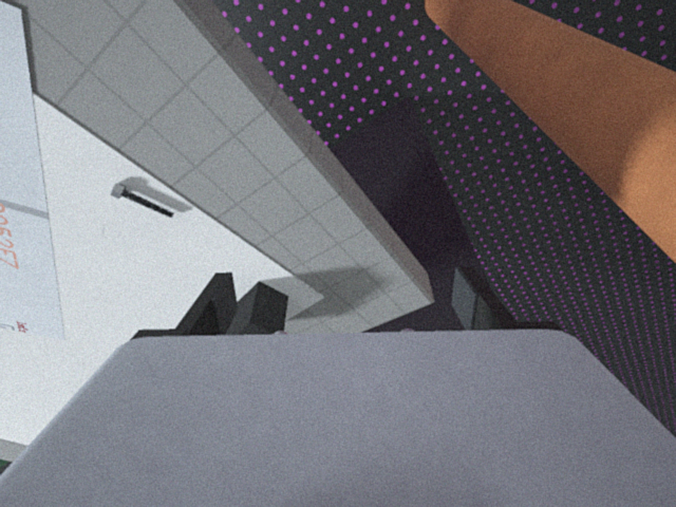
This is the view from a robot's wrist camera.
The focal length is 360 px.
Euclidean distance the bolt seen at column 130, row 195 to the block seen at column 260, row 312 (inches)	3
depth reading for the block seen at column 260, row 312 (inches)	8
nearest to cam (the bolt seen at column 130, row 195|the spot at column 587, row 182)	bolt seen at column 130, row 195
